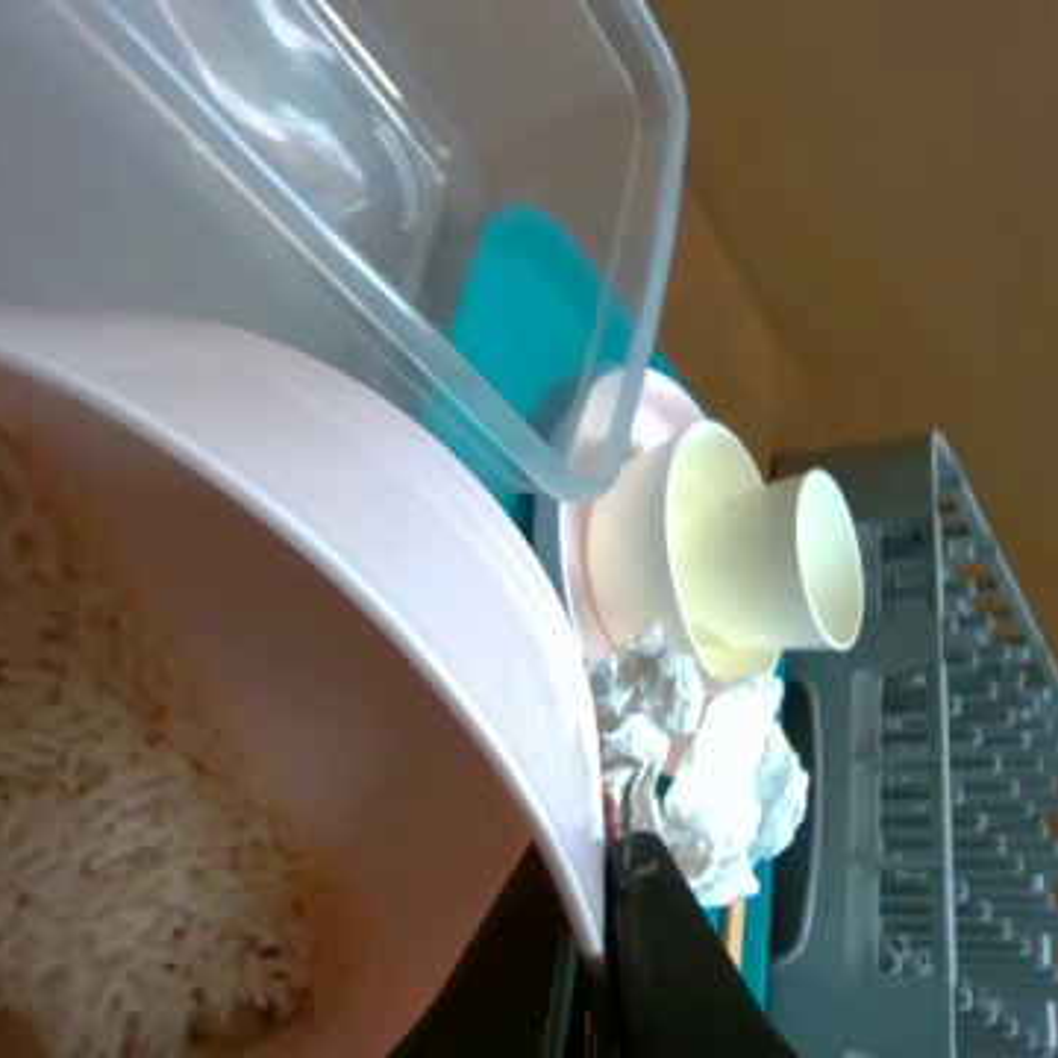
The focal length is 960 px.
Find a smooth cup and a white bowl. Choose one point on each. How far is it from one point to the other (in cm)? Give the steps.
Smooth cup: pixel (768, 568), depth: about 38.0 cm
White bowl: pixel (409, 745), depth: about 11.9 cm
Offset in the image plane: about 9.2 cm
Depth offset = 38.0 - 11.9 = 26.1 cm
Total distance = sqrt(offset in the image plane^2 + depth offset^2) = sqrt(9.2^2 + 26.1^2) = 27.7 cm
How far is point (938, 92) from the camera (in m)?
0.523
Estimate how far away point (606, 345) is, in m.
0.277
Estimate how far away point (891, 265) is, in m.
0.627
